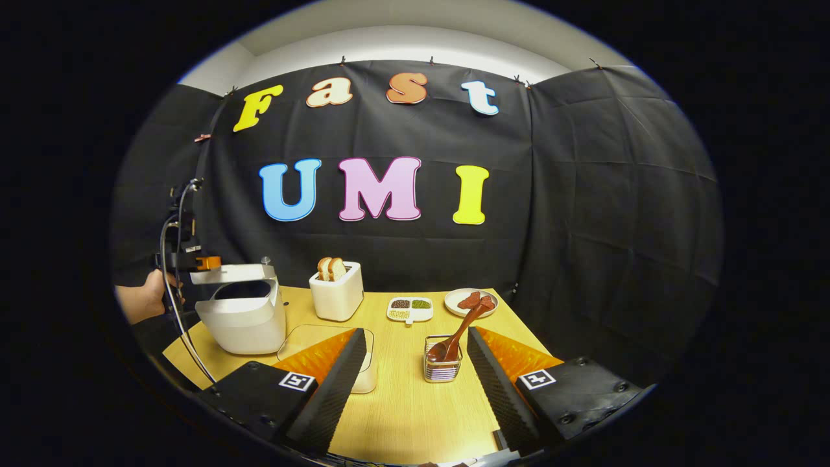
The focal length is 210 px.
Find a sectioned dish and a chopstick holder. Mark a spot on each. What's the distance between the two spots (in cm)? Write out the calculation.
Sectioned dish: at (410, 309), depth ≈ 67.5 cm
Chopstick holder: at (443, 364), depth ≈ 34.0 cm
Offset in the image plane ≈ 7.2 cm
Depth offset = 67.5 − 34.0 = 33.5 cm
Total distance = √(offset in the image plane² + depth offset²) = √(7.2² + 33.5²) = 34.3 cm
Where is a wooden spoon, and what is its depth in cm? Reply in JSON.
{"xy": [457, 334], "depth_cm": 38.9}
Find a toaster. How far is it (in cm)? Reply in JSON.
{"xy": [337, 292], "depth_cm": 57.1}
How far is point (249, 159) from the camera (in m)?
0.666
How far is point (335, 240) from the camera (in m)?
0.859
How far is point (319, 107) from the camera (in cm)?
71.1
